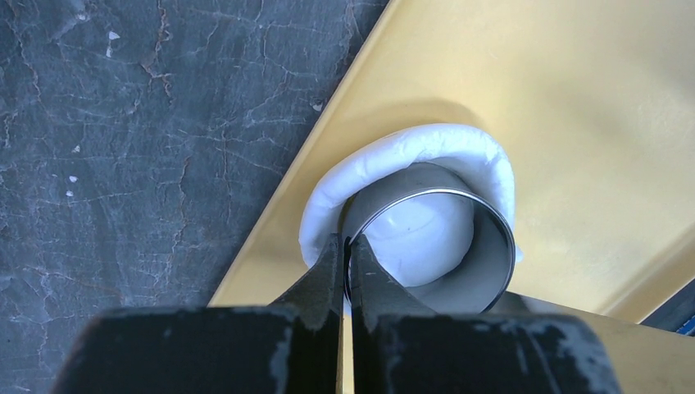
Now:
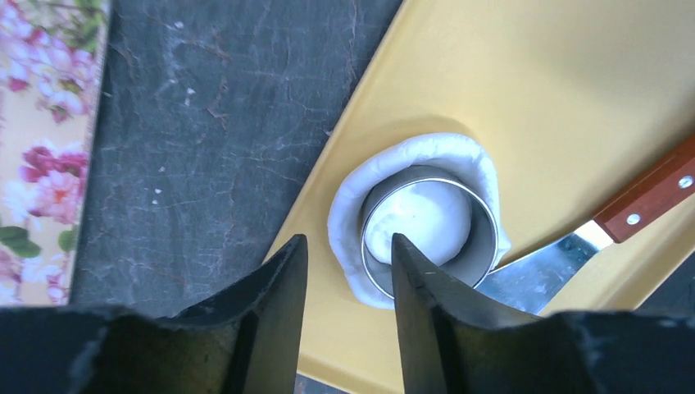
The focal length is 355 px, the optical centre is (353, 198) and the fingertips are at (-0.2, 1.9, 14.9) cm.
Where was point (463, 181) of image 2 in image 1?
[473, 189]
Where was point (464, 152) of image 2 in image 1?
[477, 151]
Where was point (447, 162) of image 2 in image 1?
[455, 162]
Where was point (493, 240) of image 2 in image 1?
[510, 257]
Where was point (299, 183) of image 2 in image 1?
[276, 173]
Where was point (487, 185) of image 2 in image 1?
[502, 194]
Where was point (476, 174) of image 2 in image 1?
[490, 179]
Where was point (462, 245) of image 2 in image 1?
[462, 258]
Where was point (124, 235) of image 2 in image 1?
[26, 237]
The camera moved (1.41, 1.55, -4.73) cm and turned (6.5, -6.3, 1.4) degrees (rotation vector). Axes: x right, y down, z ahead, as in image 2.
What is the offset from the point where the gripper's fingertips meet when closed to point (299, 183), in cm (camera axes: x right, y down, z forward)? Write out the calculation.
Same point in image 1: (276, 173)
Lens distortion: small
With the camera's turn undone = (276, 173) rotated by (-6.5, 6.3, -1.4) degrees = (316, 215)
Parallax in y = 215 - 183 = 32 px
Pixels from centre = 215 - 198 = 17 px
Depth = (focal length * move down - pixels from centre * move ahead) / parallax = (355 * 1.55 - 17 * (-4.73)) / 32 = (550.25 - (-80.41)) / 32 = 630.66 / 32 = 19.7 cm
Right of the camera = (x - centre x) * depth / focal length = (299 - 353) * 19.7 / 355 = -3.0 cm
Down from the camera = (y - centre y) * depth / focal length = (183 - 198) * 19.7 / 355 = -0.8 cm
Offset = (right, down, depth) - fingertips = (-3.0, -0.8, 19.7) - (-0.2, 1.9, 14.9) = (-2.8, -2.7, 4.8) cm
Is that point where the fingertips would close? no
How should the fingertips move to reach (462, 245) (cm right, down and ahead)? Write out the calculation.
Same point in image 1: (462, 258)
Lens distortion: small
With the camera's turn undone = (462, 258) rotated by (-6.5, 6.3, -1.4) degrees = (512, 301)
Parallax in y = 301 - 245 = 56 px
Pixels from centre = 301 - 198 = 103 px
Depth = (focal length * move down - pixels from centre * move ahead) / parallax = (355 * 1.55 - 103 * (-4.73)) / 56 = (550.25 - (-487.19)) / 56 = 1037.44 / 56 = 18.5 cm
Right of the camera = (x - centre x) * depth / focal length = (462 - 353) * 18.5 / 355 = 5.7 cm
Down from the camera = (y - centre y) * depth / focal length = (245 - 198) * 18.5 / 355 = 2.4 cm
Offset = (right, down, depth) - fingertips = (5.7, 2.4, 18.5) - (-0.2, 1.9, 14.9) = (5.9, 0.5, 3.6) cm
Is that point where the fingertips would close? no
